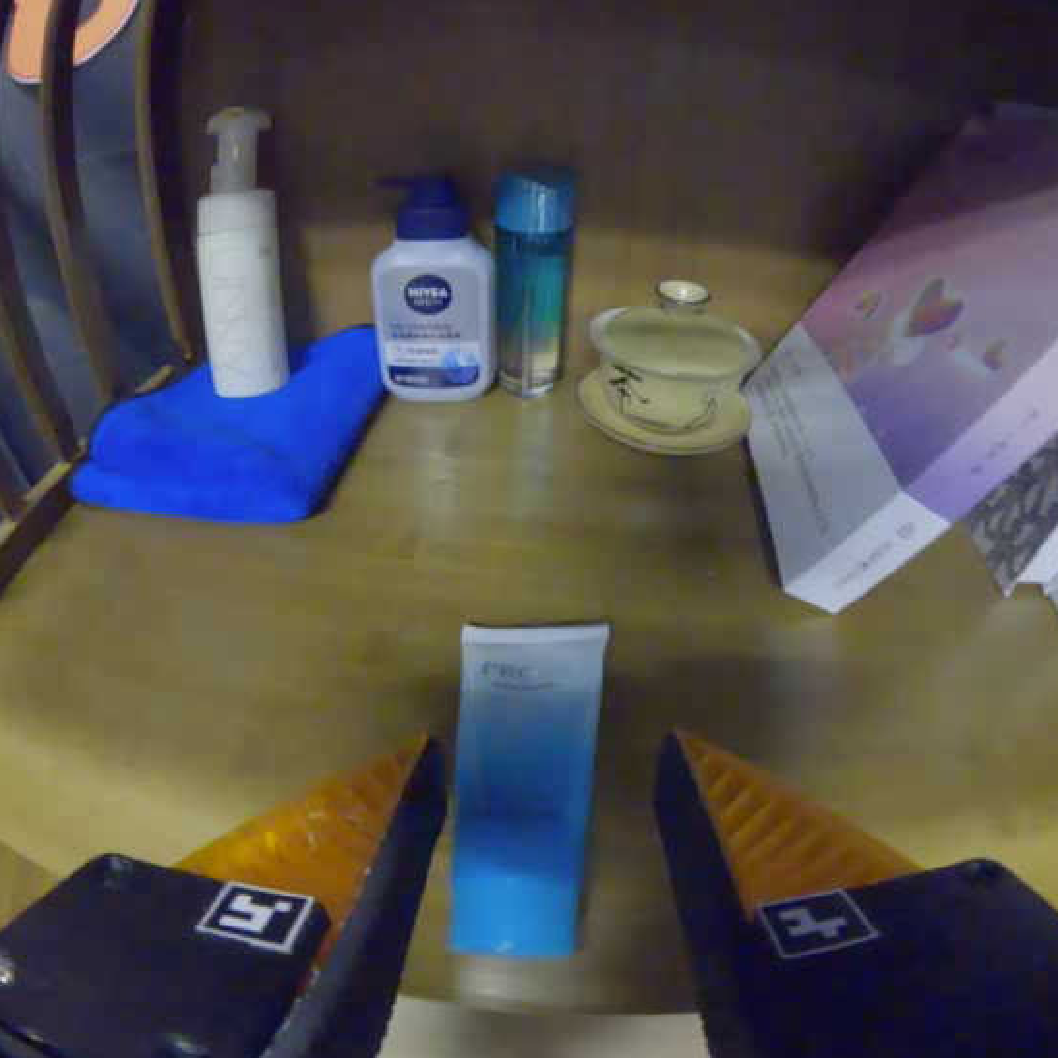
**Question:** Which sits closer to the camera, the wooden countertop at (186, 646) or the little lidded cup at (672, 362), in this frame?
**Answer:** The wooden countertop, I think.

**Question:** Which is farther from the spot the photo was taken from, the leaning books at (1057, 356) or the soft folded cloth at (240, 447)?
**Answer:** Farther: the soft folded cloth

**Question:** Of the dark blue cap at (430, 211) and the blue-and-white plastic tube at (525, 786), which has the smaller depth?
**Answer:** The blue-and-white plastic tube, it seems.

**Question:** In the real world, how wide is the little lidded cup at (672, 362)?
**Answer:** Approximately 0.066 metres.

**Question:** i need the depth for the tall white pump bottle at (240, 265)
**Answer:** That's 0.264 metres.

